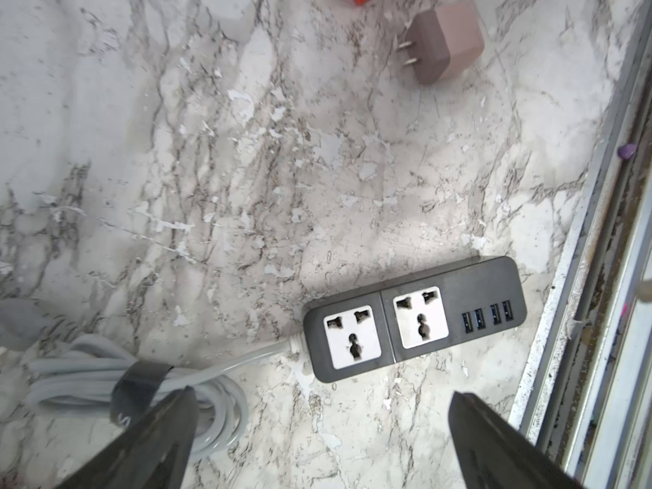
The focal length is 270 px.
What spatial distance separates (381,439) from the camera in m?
0.22

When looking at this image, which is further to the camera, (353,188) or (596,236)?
(596,236)

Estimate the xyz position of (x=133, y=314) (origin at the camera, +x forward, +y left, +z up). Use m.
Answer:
(0.201, 0.144, -0.049)

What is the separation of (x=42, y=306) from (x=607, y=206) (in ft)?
1.52

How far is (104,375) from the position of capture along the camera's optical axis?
179mm

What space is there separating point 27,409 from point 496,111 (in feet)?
1.39

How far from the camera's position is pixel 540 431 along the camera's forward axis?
23.3 centimetres

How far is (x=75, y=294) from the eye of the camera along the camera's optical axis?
0.20 metres

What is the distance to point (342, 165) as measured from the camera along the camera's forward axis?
0.22m

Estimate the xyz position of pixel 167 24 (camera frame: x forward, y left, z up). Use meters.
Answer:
(0.214, 0.123, 0.160)

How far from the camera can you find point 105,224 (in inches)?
7.96

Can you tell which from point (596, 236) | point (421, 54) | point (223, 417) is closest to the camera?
point (223, 417)

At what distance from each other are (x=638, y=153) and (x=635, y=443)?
23.4 centimetres

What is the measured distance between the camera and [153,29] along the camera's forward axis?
21.2 centimetres

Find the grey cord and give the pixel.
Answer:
(95, 382)

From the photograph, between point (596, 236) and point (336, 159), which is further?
point (596, 236)

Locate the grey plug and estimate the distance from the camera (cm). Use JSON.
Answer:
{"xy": [17, 322], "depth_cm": 18.9}

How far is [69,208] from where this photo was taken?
200 mm

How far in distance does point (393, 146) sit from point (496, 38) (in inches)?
5.15
